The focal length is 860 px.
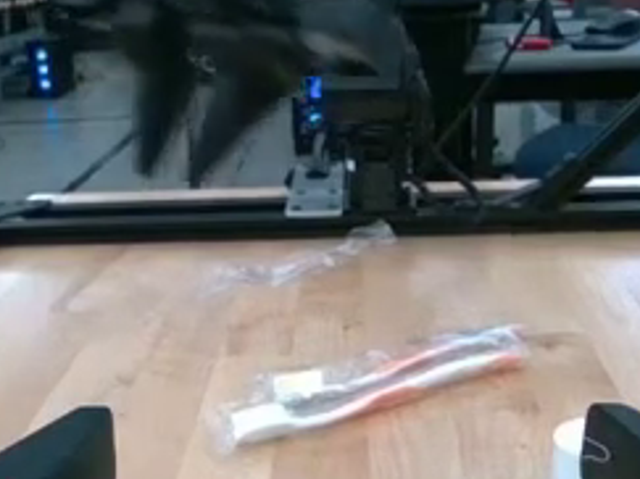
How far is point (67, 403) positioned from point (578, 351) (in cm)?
30.8

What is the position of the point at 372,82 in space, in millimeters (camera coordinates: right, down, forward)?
(42, -128, 715)

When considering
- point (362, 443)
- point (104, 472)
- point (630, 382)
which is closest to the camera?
point (104, 472)

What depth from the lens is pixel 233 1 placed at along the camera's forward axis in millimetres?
410

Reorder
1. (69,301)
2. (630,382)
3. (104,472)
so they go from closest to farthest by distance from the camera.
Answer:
(104,472) → (630,382) → (69,301)

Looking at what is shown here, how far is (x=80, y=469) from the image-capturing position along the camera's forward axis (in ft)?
0.291

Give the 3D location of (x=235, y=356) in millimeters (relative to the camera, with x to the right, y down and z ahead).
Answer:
(-54, 74, 535)

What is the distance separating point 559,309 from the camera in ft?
1.937

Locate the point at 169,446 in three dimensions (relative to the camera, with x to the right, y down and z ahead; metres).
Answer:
(-0.079, 0.108, 0.437)

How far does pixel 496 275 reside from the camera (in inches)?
25.77

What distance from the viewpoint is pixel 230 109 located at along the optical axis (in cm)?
43.6

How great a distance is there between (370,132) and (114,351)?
1.016ft

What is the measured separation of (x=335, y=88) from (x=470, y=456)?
15.35 inches

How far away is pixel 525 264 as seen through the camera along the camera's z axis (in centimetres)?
67.1

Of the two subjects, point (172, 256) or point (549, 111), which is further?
point (549, 111)

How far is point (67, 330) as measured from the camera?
0.585 metres

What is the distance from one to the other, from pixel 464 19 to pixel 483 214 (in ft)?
2.189

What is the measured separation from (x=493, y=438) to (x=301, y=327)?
17.9 cm

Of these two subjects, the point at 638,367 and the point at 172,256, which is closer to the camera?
the point at 638,367

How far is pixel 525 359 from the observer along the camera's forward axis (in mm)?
519

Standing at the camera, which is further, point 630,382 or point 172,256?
point 172,256

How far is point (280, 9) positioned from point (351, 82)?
0.313 m

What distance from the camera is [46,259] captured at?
2.401 feet
